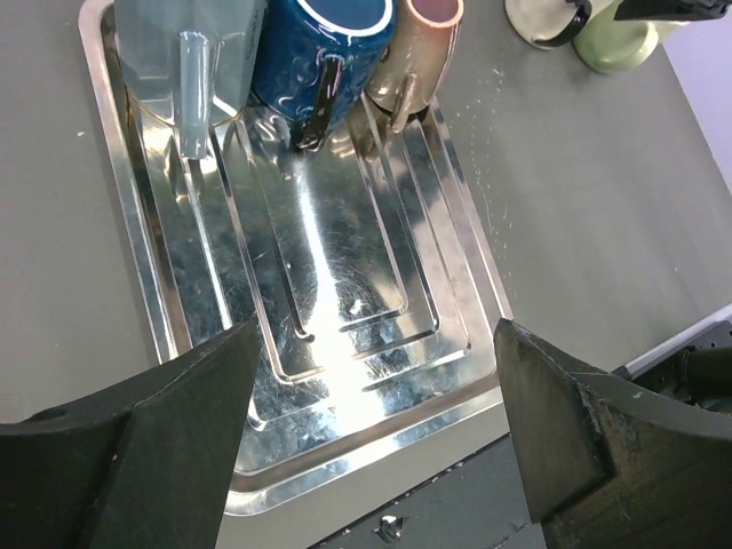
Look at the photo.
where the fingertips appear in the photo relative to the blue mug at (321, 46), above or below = below
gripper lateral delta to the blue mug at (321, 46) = 3.3 cm left
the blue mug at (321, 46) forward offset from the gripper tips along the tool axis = 19.7 cm
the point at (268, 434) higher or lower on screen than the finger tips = lower
